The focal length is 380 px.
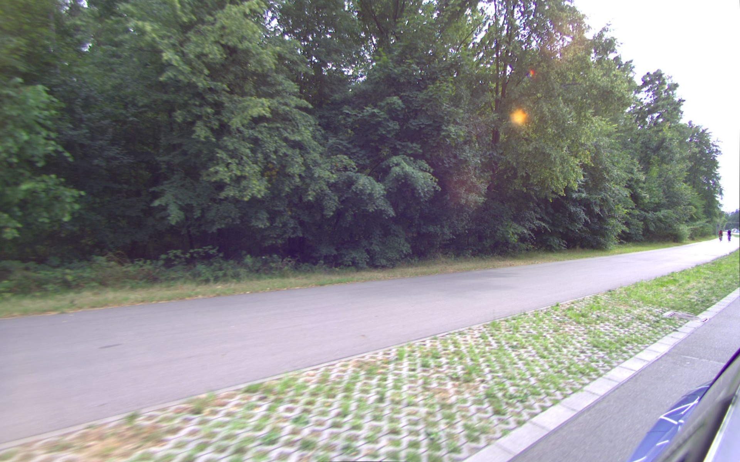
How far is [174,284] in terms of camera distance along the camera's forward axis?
773 centimetres

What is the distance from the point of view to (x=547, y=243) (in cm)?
2027

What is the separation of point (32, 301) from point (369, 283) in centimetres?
602

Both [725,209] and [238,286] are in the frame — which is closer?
[238,286]

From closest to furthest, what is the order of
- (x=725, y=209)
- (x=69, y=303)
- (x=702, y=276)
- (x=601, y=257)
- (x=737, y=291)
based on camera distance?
(x=69, y=303) < (x=737, y=291) < (x=702, y=276) < (x=601, y=257) < (x=725, y=209)

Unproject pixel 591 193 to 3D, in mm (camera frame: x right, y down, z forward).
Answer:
(12081, -1729, 20455)

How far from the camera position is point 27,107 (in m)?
8.29

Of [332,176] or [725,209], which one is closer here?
[332,176]

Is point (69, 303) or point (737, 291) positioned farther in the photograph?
point (737, 291)

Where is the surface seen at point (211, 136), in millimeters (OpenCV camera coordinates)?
(-3398, -1922, 8429)

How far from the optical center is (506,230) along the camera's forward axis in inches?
731

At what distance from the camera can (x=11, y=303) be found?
19.5 feet

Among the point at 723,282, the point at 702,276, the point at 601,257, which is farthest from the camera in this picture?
the point at 601,257

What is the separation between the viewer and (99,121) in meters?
10.9

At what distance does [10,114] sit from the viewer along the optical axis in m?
6.90

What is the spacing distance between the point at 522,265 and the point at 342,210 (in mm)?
6612

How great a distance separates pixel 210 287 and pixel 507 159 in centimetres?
1283

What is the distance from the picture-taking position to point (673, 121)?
42516mm

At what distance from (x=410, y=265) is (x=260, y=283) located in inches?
212

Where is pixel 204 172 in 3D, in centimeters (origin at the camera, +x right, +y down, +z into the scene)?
(-372, -120, 886)

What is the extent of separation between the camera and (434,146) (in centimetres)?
1179

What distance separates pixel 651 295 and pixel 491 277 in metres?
3.48

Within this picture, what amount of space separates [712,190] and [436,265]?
76664mm
